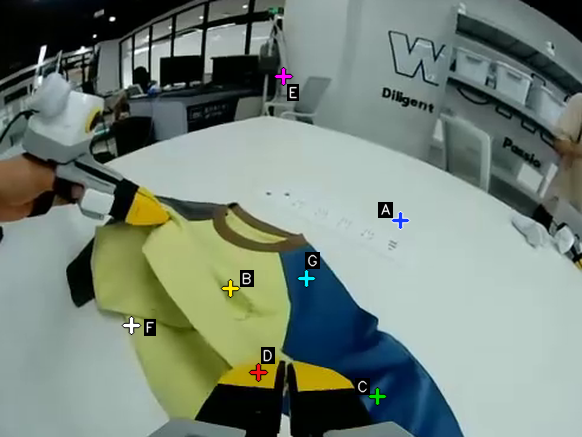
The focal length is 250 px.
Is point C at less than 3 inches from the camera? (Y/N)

N

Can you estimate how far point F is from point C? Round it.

10 inches

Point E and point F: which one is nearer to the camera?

point F

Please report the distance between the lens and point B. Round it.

10 inches

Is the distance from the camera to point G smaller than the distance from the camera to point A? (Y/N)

Y

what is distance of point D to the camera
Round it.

3 inches

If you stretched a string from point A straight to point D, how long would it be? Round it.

16 inches

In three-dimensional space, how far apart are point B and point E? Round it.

98 inches

